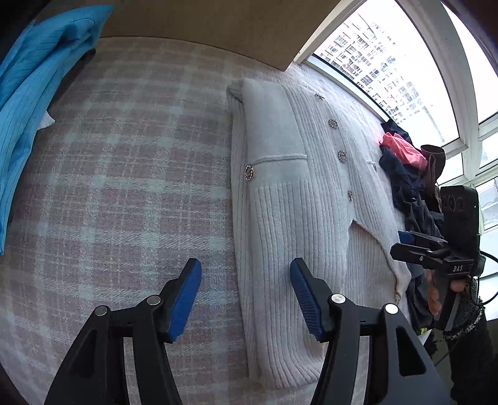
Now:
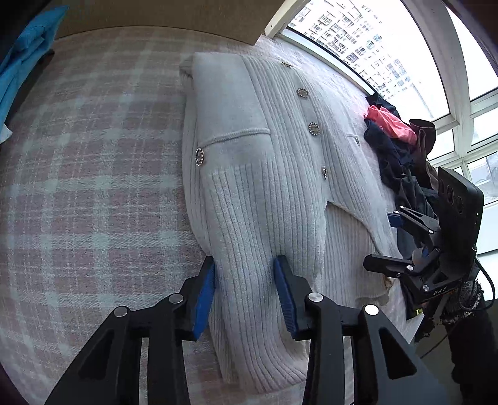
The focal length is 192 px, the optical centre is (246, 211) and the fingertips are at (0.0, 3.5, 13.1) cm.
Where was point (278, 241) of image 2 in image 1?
[313, 251]
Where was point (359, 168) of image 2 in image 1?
[377, 192]
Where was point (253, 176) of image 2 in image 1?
[293, 193]
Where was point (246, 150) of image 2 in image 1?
[288, 172]
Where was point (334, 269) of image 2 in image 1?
[352, 281]
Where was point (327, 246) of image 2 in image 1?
[348, 260]
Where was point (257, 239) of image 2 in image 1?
[293, 246]
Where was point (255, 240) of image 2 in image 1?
[290, 247]
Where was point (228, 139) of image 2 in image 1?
[273, 160]
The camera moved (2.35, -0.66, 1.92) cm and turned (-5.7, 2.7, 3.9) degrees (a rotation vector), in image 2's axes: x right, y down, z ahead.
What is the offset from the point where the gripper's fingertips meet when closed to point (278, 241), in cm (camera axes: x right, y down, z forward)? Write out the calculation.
In image 1: (313, 251)
Lens distortion: too large to triangulate
Depth ≈ 11.5 cm
Right of the camera = (x − centre x) × depth ÷ focal length = (278 − 246) × 11.5 ÷ 192 = 1.9 cm
Down from the camera = (y − centre y) × depth ÷ focal length = (241 − 211) × 11.5 ÷ 192 = 1.8 cm
Offset = (right, down, depth) − fingertips = (1.9, 1.8, 11.5) − (0.0, 3.5, 13.1) = (1.9, -1.7, -1.6) cm
If I closed now, would that point be between the fingertips? no
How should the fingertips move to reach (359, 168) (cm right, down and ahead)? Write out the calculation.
In image 1: (377, 192)
Lens distortion: too large to triangulate
Depth ≈ 16.3 cm
Right of the camera ≈ 11.3 cm
Down from the camera ≈ -4.2 cm
Offset = (right, down, depth) − fingertips = (11.3, -4.2, 16.3) − (0.0, 3.5, 13.1) = (11.3, -7.7, 3.2) cm
If I closed now, would that point be between the fingertips? no
